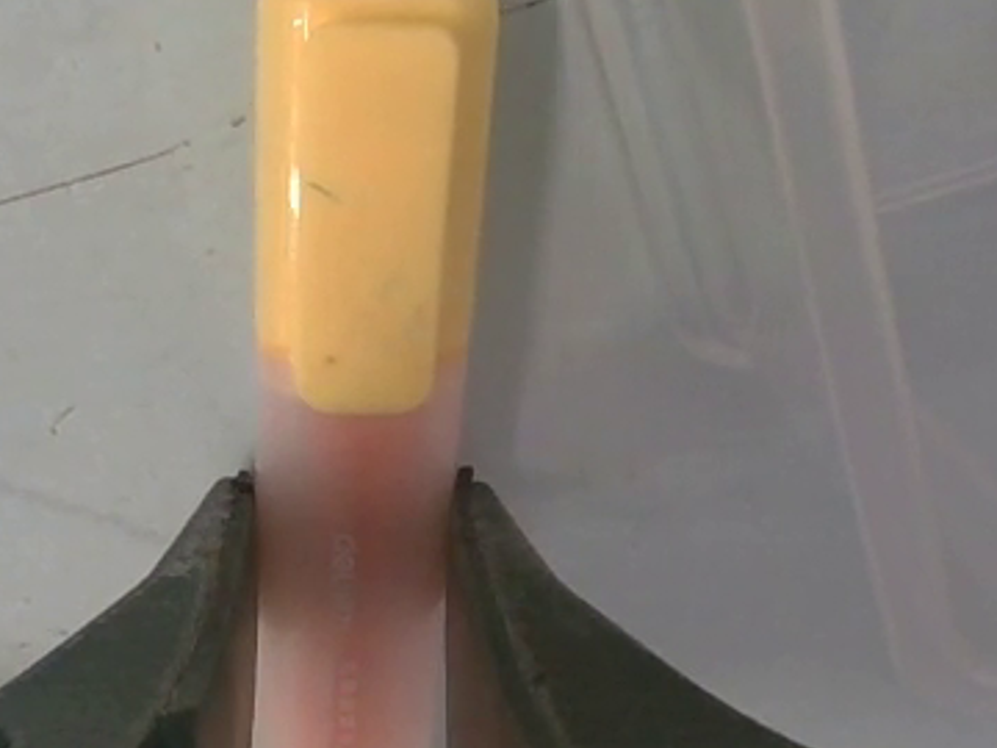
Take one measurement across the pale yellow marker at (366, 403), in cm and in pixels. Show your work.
Real size ≈ 2.1 cm
Edge pixels: (263, 401), (459, 405)
Size in the image = sqrt((459 - 263)^2 + (405 - 401)^2) = 196 px
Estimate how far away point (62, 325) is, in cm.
14.0
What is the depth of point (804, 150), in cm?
13.3
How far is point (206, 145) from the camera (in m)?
0.131
